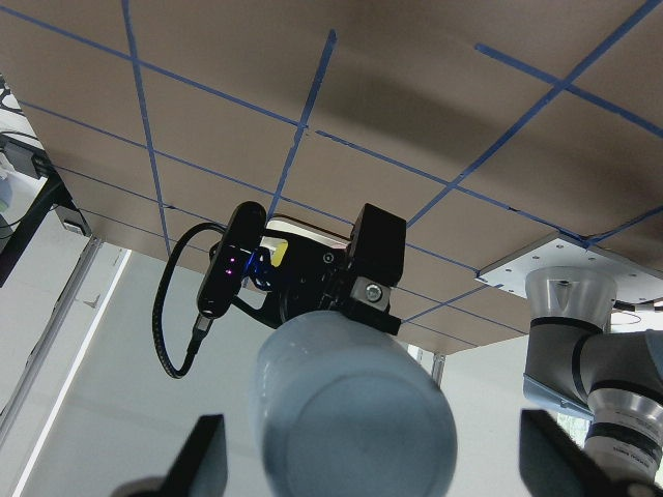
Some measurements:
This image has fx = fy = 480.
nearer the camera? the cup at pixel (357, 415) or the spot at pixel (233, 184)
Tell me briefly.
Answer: I'd say the cup at pixel (357, 415).
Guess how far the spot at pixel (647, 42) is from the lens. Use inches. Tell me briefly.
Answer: It's about 17.0 inches away.
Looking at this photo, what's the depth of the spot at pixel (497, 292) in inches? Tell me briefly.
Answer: Roughly 40.9 inches.
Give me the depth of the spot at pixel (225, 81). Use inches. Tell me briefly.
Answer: 25.0 inches.
